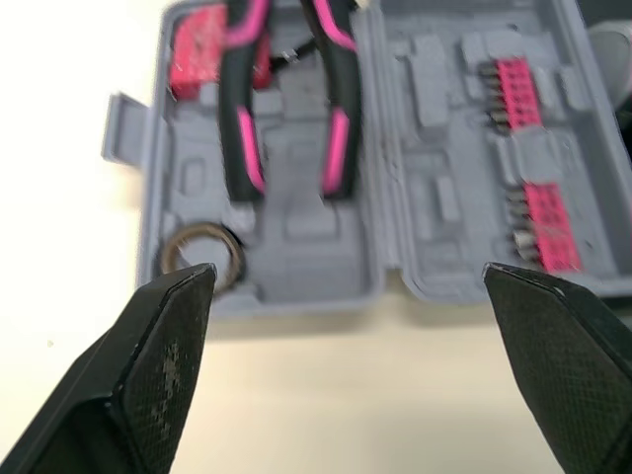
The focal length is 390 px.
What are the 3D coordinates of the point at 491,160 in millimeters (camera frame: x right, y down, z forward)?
(91, -40, 204)

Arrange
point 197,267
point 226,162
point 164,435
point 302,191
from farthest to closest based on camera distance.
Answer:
point 302,191 > point 226,162 > point 197,267 > point 164,435

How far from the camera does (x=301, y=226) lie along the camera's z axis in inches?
7.68

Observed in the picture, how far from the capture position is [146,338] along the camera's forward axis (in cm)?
6.2

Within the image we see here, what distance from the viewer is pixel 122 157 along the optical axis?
8.02 inches

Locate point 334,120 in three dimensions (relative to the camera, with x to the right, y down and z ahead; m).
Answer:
(0.005, -0.042, 0.141)

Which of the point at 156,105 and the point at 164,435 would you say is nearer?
the point at 164,435

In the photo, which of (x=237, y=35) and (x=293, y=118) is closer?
(x=237, y=35)

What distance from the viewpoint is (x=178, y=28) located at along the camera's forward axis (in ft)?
0.759

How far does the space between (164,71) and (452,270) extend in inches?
7.63

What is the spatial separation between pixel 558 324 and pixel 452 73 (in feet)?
0.612

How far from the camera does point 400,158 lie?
0.196 m

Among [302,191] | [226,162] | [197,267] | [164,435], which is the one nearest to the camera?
[164,435]

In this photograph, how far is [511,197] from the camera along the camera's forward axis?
0.196 meters

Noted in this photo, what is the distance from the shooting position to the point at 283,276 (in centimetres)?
18.9

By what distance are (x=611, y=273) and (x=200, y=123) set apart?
223mm

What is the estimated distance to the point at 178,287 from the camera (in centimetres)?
7.6

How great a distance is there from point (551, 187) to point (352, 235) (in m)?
0.103

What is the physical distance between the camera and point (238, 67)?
13.6 centimetres

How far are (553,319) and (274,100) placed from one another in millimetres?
180

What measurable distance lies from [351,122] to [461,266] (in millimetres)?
91

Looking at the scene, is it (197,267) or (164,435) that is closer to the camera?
(164,435)

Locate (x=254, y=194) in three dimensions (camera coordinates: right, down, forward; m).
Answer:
(-0.023, -0.015, 0.136)
